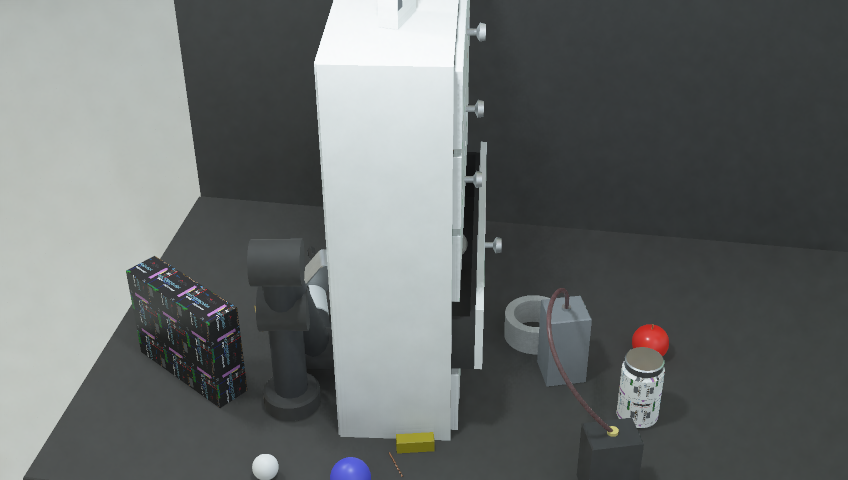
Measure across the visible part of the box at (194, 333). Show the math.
Actual span ≈ 24.2 cm
Edges: (129, 287), (244, 369)
Span in the image = √((244 - 129)² + (369 - 287)²) = 141 px
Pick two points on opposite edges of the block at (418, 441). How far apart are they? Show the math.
Actual span ≈ 5.9 cm
Edges: (396, 443), (434, 441)
Span in the image = √((434 - 396)² + (443 - 441)²) = 38 px
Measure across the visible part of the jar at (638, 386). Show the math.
Actual span ≈ 6.3 cm
Edges: (620, 384), (661, 390)
Span in the image = √((661 - 620)² + (390 - 384)²) = 41 px
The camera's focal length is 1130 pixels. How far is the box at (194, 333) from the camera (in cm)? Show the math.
Distance from the camera = focal length · actual span / span in the image = 1130 · 24.2 / 141 = 193.9 cm
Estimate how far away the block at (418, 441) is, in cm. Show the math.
Distance from the camera = focal length · actual span / span in the image = 1130 · 5.9 / 38 = 175.4 cm
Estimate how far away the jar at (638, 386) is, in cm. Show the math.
Distance from the camera = focal length · actual span / span in the image = 1130 · 6.3 / 41 = 173.6 cm
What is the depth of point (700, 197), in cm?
224.2
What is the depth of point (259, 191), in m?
2.412
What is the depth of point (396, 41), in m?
1.494
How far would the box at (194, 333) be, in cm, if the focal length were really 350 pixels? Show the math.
Distance from the camera = focal length · actual span / span in the image = 350 · 24.2 / 141 = 60.1 cm
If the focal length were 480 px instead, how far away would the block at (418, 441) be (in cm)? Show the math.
Distance from the camera = focal length · actual span / span in the image = 480 · 5.9 / 38 = 74.5 cm
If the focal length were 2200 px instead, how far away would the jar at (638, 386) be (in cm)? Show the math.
Distance from the camera = focal length · actual span / span in the image = 2200 · 6.3 / 41 = 338.0 cm
